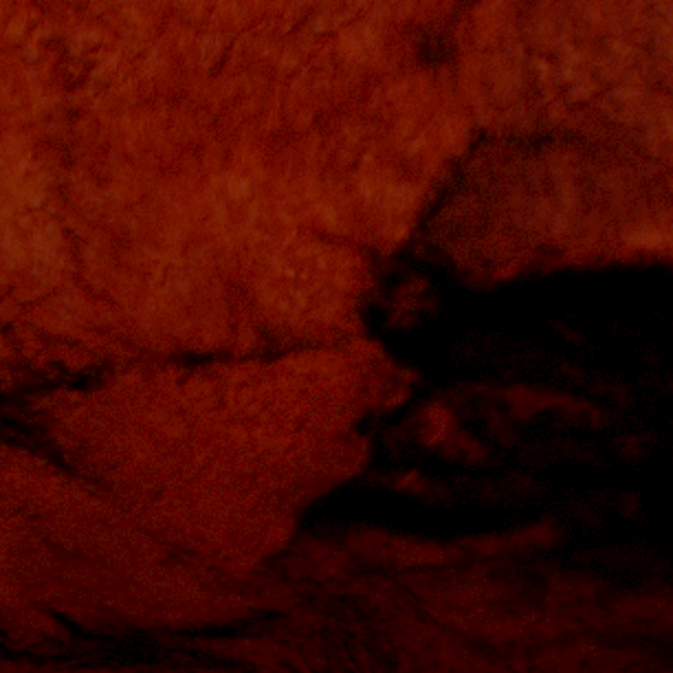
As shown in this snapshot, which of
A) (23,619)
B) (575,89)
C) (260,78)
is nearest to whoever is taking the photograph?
(260,78)

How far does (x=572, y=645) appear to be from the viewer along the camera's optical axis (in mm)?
3415

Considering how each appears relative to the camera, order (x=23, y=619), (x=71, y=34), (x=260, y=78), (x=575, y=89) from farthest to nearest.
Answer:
(x=23, y=619) → (x=575, y=89) → (x=260, y=78) → (x=71, y=34)

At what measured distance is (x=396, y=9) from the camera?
239 cm

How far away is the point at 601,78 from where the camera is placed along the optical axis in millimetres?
2644

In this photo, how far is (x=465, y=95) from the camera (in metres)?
2.55

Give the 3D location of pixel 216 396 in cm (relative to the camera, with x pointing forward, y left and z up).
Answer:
(272, 48, -25)

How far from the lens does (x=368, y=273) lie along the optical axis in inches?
105

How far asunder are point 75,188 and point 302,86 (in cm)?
82

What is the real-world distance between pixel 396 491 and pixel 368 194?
1268mm

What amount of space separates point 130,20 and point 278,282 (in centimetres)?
96

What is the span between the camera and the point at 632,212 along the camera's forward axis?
9.24 feet

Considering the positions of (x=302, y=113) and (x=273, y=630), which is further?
(x=273, y=630)

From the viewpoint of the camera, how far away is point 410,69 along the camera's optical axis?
2474mm

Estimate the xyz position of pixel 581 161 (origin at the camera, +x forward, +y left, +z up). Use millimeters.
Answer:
(2720, -845, 598)

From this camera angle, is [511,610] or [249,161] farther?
[511,610]

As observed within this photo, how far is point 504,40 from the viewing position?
253cm

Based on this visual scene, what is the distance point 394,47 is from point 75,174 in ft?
3.68

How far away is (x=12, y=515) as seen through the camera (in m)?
2.87

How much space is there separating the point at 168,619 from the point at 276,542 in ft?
2.75

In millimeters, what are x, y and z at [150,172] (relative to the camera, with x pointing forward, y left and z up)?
(2392, 640, 543)

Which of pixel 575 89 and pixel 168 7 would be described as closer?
pixel 168 7

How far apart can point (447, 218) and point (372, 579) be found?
1701 mm
